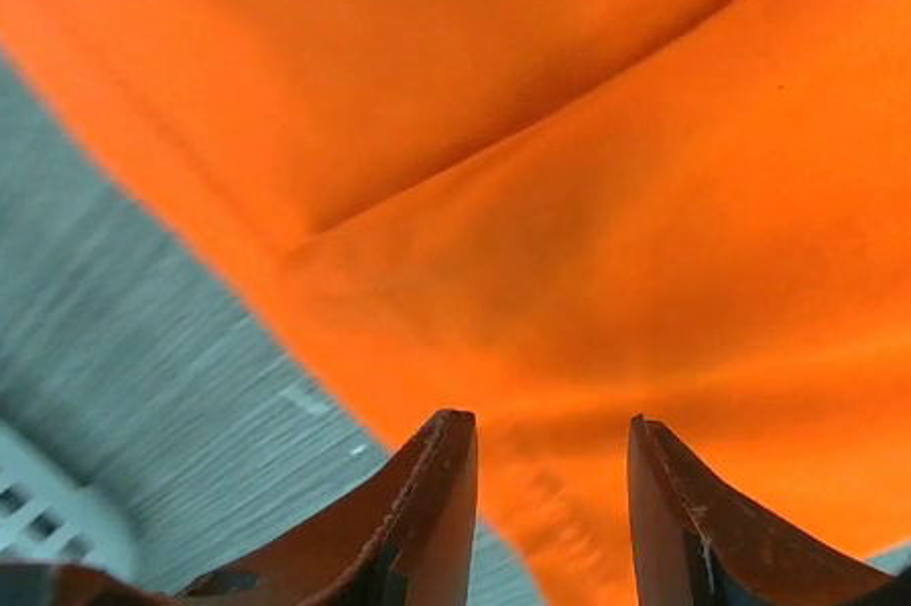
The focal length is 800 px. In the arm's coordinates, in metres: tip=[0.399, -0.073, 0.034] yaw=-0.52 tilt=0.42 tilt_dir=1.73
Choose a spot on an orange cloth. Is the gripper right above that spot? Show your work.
Orange cloth: at (794, 151)
Going straight down, the gripper lands at: (575, 375)
Error right in the picture ≈ 0.037 m
Error up in the picture ≈ 0.052 m
Picture right, in the arm's axes = (cos(yaw), sin(yaw)) = (cos(-0.52), sin(-0.52)) = (0.868, -0.497)
Picture up, in the arm's axes = (-sin(yaw), cos(yaw)) = (0.497, 0.868)
Move = error right × picture right + error up × picture up = 0.037 × (0.868, -0.497) + 0.052 × (0.497, 0.868) = (0.058, 0.027) m
Goal = tip + move = (0.399, -0.073) + (0.058, 0.027) = (0.457, -0.046) m
Length of the move = √(0.058² + 0.027²) = 0.064 m
Lined up (within 0.02 m)? 0.064 ≥ 0.02, so no
